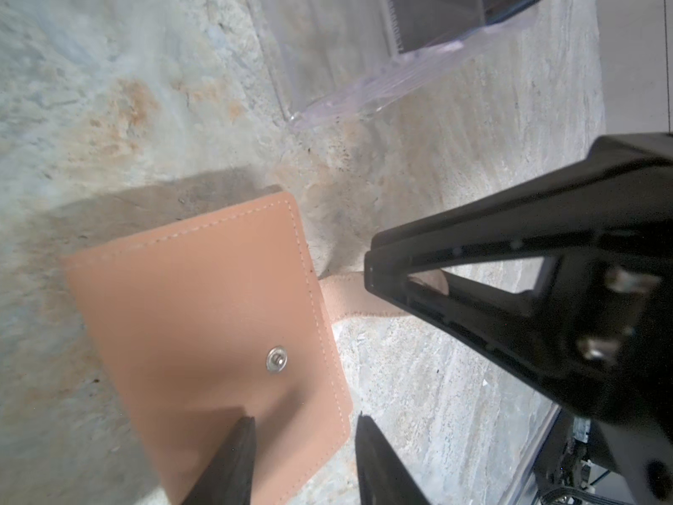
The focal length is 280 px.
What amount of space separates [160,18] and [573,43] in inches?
17.49

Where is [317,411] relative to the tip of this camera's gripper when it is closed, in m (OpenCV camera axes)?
(0.003, 0.007, 0.025)

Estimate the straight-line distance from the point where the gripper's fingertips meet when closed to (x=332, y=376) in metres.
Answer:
0.03

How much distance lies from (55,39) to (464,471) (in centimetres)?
30.6

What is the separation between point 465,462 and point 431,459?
1.85 inches

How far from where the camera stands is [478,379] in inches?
8.85

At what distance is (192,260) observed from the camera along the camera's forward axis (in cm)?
8.4

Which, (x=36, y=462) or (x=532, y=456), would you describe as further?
(x=532, y=456)

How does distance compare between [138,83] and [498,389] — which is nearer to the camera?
[138,83]

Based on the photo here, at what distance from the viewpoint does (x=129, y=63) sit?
87 mm

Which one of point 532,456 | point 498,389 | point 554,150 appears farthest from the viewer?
point 554,150

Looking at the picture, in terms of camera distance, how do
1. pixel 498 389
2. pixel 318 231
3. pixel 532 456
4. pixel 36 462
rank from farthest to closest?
pixel 532 456, pixel 498 389, pixel 318 231, pixel 36 462

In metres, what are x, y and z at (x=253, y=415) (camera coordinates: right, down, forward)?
(-0.030, 0.054, 0.095)

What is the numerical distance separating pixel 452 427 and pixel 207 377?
187 millimetres

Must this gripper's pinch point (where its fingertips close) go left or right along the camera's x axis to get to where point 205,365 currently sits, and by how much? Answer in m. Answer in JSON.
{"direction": "left", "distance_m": 0.032}

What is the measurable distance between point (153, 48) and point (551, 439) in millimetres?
432

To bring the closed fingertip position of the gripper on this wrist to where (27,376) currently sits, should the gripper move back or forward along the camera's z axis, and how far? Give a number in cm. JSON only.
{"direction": "back", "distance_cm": 2.2}

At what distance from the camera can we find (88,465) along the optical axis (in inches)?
3.01

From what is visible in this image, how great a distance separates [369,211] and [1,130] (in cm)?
13.7

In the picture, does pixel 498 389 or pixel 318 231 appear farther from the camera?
pixel 498 389

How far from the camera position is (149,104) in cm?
9.0

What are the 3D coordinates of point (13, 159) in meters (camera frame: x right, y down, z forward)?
(-0.088, -0.024, 0.069)

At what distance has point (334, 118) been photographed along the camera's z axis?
0.14m

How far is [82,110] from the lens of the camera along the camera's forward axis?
0.08 m

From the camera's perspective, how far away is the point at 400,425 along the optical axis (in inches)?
6.65

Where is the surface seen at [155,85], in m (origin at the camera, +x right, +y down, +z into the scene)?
(-0.061, -0.053, 0.091)

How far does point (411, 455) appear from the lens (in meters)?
0.17
